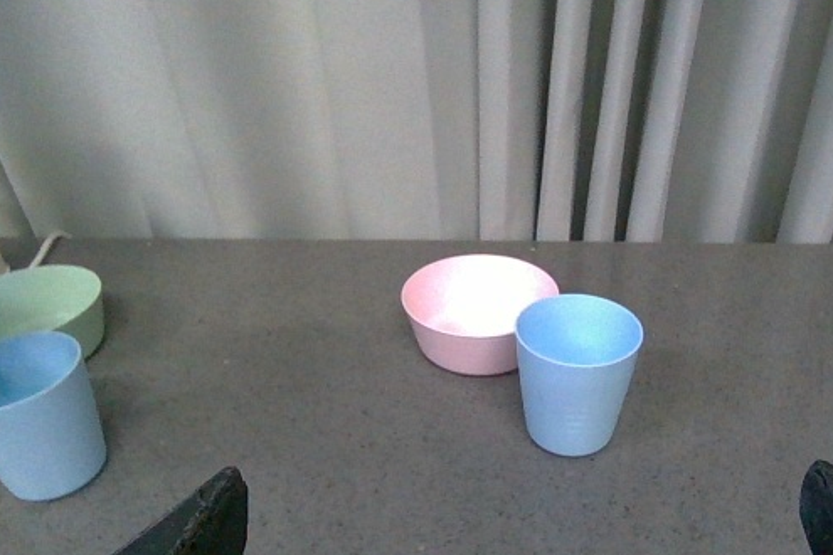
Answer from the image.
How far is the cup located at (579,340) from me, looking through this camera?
It's roughly 17.3 in from the lens.
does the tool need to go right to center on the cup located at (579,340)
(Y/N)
Y
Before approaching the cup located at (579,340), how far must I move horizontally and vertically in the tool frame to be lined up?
You'd move 2.6 in right and 6.1 in down.
